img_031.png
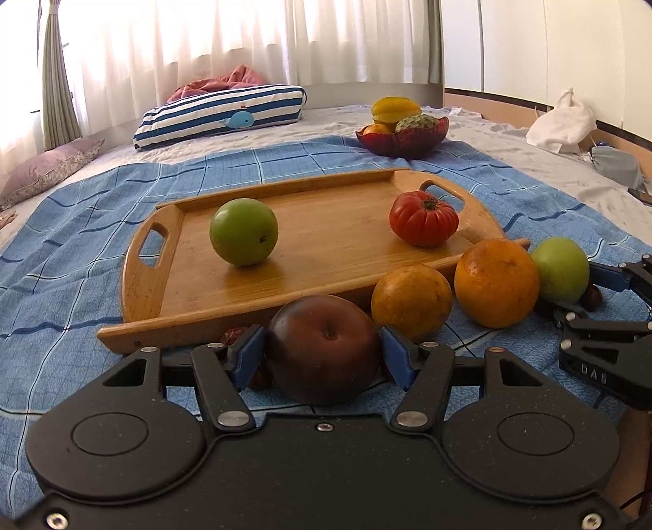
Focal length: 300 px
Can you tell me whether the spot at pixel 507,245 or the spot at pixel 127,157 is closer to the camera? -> I'd say the spot at pixel 507,245.
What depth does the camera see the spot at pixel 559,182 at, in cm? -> The spot at pixel 559,182 sits about 46.1 cm away.
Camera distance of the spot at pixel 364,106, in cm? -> The depth is 150.0 cm.
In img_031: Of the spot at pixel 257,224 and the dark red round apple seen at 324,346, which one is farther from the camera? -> The spot at pixel 257,224 is the more distant one.
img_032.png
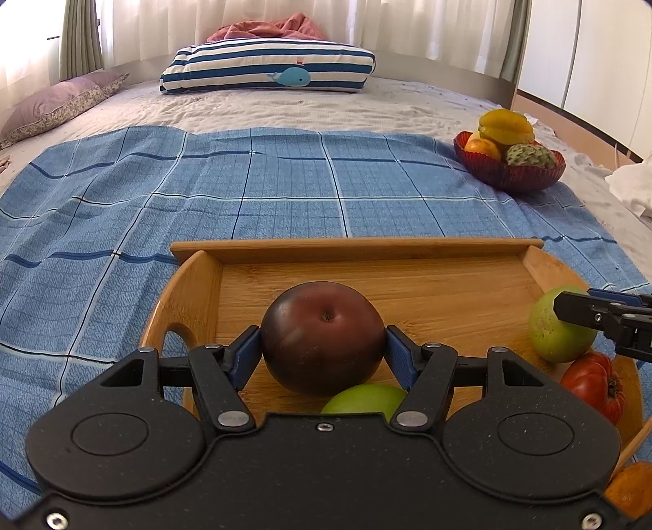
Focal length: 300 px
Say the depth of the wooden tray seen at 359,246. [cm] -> Estimated at 24.4 cm.
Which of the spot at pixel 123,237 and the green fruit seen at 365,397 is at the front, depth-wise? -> The green fruit seen at 365,397, I think.
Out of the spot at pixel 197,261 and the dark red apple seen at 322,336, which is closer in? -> Looks like the dark red apple seen at 322,336.
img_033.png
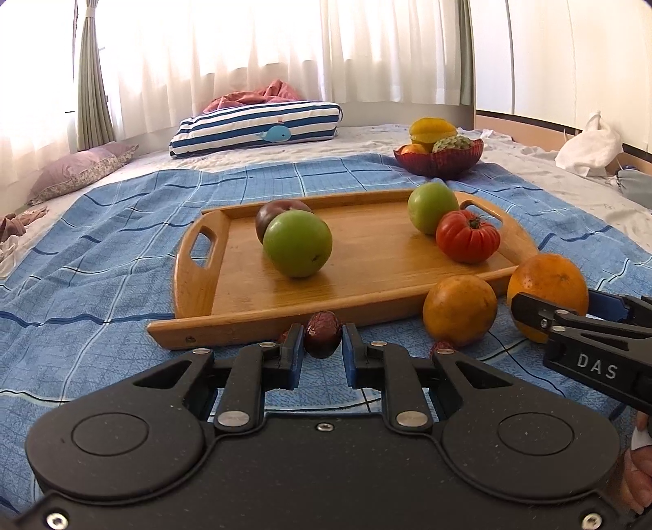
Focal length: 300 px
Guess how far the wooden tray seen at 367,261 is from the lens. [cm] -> 29.4 cm.
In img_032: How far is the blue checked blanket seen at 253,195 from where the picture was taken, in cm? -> Depth: 32.9 cm.
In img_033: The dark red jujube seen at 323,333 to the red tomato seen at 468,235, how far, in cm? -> Best guess: 19.7 cm.
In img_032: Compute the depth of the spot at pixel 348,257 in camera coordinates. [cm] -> Approximately 24.6 cm.
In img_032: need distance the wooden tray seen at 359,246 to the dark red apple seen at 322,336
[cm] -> Roughly 13.0 cm in a straight line.
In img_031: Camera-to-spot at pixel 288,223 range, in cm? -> 33.5 cm from the camera.
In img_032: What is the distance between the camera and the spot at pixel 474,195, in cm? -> Roughly 39.5 cm from the viewpoint.
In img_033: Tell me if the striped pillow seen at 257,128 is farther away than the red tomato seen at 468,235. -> yes
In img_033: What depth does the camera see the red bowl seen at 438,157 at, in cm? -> Roughly 58.4 cm.
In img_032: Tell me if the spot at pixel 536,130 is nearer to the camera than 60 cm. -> no
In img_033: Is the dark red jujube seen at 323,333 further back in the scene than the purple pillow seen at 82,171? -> no
